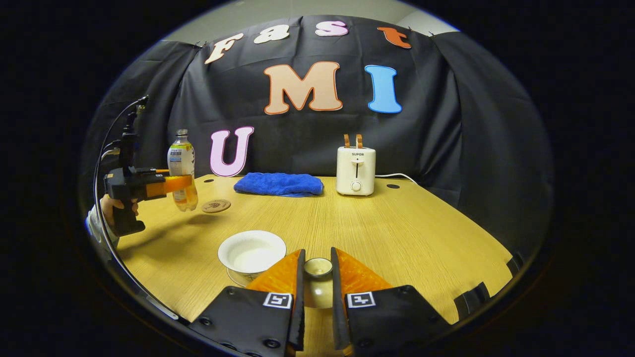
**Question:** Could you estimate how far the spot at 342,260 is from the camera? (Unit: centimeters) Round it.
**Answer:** 12 cm.

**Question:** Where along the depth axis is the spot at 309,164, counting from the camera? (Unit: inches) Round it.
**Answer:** 31 in.

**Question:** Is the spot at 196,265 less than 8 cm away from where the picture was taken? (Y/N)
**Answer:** N.

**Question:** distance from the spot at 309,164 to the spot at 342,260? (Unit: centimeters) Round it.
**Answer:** 69 cm.

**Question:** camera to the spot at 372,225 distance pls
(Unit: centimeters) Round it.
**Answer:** 34 cm.

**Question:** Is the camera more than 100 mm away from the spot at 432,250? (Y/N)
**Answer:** Y.

